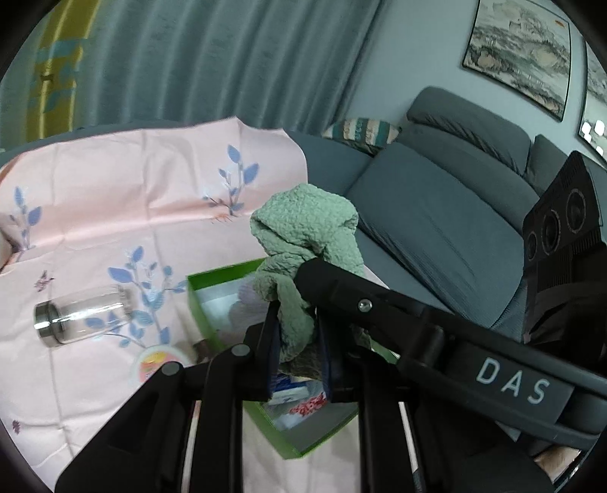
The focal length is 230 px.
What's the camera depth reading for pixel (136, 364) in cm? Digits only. 15
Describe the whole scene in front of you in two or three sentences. My black gripper is holding a green textured cloth above an open green-rimmed box that has several items inside. The box sits on a pale pink cloth with blue leafy prints, beside a clear cylindrical container with a dark lid lying on its side. Behind are a grey-blue sofa with a striped cushion, a grey curtain with a yellow strip, and framed pictures on the wall.
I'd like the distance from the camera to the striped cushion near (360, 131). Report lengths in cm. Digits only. 88
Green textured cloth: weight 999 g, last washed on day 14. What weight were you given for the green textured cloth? The weight given for the green textured cloth is 999 g.
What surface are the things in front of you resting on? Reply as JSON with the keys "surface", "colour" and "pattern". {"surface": "cloth cover", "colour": "pale pink", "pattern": "blue leafy sprigs"}
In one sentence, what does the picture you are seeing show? It shows a black gripper holding a crumpled green cloth over an open green box, with a sofa in the background.
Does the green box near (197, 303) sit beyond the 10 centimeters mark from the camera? yes
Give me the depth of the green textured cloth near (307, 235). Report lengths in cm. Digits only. 11
